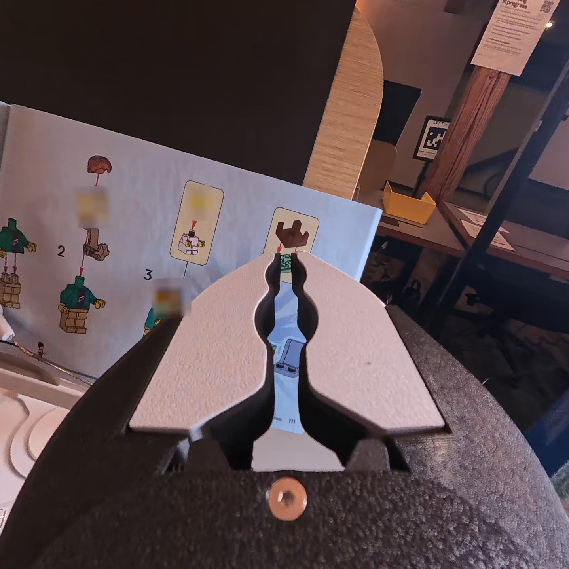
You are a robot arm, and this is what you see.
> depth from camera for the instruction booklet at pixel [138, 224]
The instruction booklet at pixel [138, 224] sits about 15.3 cm away.
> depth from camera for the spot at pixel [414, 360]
The spot at pixel [414, 360] sits about 7.8 cm away.
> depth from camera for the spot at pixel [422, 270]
The spot at pixel [422, 270] sits about 192.2 cm away.
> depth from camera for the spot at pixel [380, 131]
The spot at pixel [380, 131] sits about 122.2 cm away.
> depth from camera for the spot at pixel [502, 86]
The spot at pixel [502, 86] sits about 179.9 cm away.
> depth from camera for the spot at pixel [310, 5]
The spot at pixel [310, 5] sits about 13.7 cm away.
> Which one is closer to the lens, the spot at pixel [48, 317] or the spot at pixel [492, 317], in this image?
The spot at pixel [48, 317], it seems.
